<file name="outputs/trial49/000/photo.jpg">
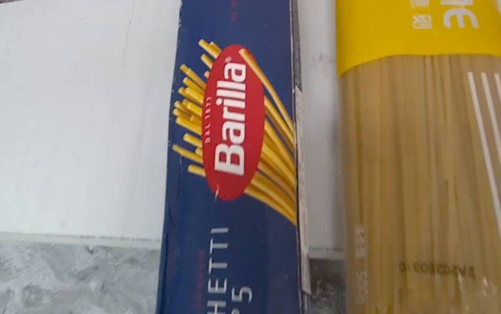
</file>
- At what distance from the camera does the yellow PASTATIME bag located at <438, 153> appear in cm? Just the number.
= 21.3
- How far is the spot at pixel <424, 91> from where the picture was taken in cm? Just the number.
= 22.8
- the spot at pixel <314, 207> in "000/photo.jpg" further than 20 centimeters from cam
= Yes.
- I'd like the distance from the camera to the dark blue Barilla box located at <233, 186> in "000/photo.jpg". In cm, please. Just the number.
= 20.6
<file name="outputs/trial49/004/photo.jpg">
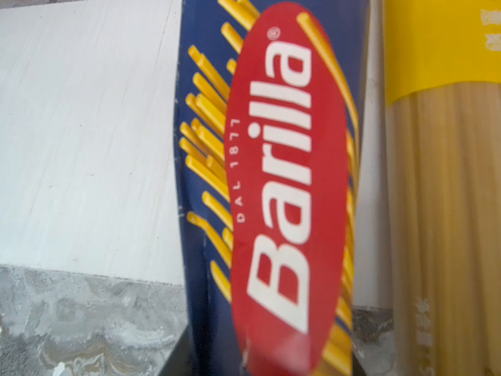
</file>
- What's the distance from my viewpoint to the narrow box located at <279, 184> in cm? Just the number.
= 7.2
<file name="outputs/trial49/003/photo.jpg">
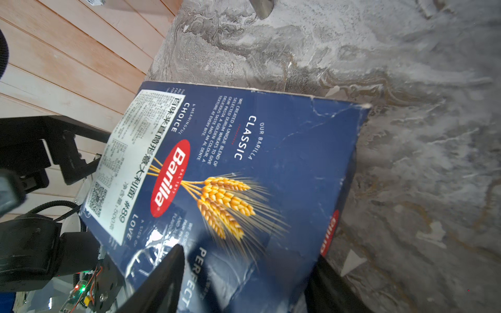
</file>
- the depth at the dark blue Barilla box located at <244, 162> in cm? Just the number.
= 10.3
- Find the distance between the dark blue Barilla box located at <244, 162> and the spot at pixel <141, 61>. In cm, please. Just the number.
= 58.1
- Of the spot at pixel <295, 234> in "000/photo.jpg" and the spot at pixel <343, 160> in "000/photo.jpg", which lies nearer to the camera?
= spot at pixel <295, 234> in "000/photo.jpg"
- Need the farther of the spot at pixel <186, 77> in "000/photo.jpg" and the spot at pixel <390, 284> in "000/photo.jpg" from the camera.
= spot at pixel <186, 77> in "000/photo.jpg"
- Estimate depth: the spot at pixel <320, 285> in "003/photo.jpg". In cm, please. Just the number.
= 6.5
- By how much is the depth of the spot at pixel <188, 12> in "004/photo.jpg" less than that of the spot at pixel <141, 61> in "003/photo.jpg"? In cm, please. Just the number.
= 43.6
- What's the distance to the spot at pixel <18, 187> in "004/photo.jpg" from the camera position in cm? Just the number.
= 18.1
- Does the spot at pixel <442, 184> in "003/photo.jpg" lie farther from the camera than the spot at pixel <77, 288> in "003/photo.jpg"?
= No.
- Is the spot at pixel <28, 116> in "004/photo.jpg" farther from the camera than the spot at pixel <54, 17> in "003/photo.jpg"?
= No.
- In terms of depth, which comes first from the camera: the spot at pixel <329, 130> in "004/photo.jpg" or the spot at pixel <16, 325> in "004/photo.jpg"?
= spot at pixel <329, 130> in "004/photo.jpg"
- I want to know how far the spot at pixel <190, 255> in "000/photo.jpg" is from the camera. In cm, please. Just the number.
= 19.9
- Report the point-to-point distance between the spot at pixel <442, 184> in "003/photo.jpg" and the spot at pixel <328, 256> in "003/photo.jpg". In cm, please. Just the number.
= 8.2
